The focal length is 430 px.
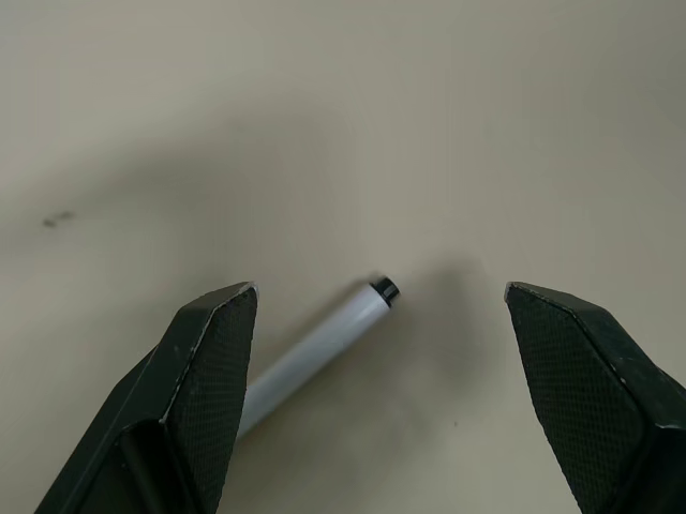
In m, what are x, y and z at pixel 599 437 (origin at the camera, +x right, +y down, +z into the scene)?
(0.040, 0.028, 0.066)

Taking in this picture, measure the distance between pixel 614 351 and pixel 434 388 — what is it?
50 mm

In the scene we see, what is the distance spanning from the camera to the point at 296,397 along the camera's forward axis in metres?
0.111

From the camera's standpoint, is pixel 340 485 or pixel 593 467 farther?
pixel 340 485

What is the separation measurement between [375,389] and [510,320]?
0.040 m

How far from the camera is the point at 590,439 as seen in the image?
0.068 metres

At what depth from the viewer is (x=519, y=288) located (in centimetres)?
9.6

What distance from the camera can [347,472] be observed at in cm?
10.3

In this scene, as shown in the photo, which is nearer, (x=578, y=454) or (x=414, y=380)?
(x=578, y=454)

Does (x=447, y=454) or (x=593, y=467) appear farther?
(x=447, y=454)

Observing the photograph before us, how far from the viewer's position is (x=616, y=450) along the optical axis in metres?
0.062

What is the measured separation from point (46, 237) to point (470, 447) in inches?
5.41

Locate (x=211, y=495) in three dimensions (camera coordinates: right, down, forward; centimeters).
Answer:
(-2.2, 3.9, 6.9)

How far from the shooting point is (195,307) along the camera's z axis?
76 mm

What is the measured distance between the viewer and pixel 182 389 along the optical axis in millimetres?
61

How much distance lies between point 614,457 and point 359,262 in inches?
2.93

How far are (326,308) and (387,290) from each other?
0.018m

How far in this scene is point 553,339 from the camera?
80 mm

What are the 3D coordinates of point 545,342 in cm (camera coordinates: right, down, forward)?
(4.0, 1.7, 8.3)

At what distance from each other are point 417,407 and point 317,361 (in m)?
0.028

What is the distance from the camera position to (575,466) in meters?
0.073
